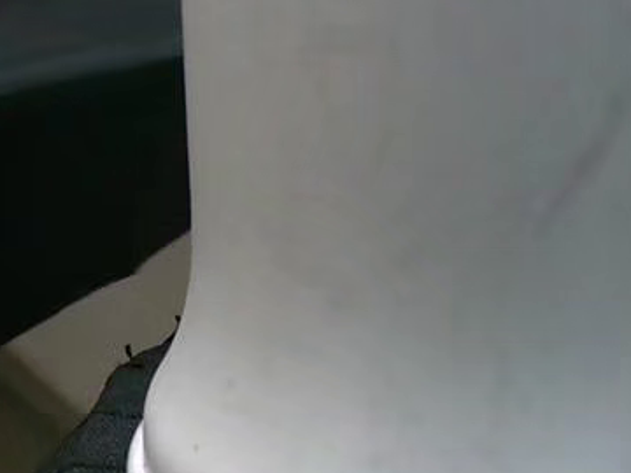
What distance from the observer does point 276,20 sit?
54 millimetres

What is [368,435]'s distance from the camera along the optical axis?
53 mm

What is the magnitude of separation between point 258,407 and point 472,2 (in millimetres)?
34

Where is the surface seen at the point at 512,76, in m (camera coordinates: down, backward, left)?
(-0.011, -0.051, -0.014)

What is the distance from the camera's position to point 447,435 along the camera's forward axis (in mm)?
53

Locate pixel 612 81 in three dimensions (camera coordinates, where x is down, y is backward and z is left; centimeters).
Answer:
(-1.1, -5.3, -2.2)

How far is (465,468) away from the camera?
0.052 m

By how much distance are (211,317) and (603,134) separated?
0.034 meters

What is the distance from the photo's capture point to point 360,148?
0.172 feet

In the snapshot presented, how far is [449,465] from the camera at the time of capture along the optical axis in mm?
52

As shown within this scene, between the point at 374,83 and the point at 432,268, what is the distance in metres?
0.014

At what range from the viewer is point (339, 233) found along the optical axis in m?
0.053

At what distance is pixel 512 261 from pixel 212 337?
0.025 metres

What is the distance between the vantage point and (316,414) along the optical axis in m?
0.054

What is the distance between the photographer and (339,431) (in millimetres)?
53

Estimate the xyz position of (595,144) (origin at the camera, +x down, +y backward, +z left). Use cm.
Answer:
(-0.7, -5.3, -2.1)

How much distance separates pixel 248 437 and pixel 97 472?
0.020 meters
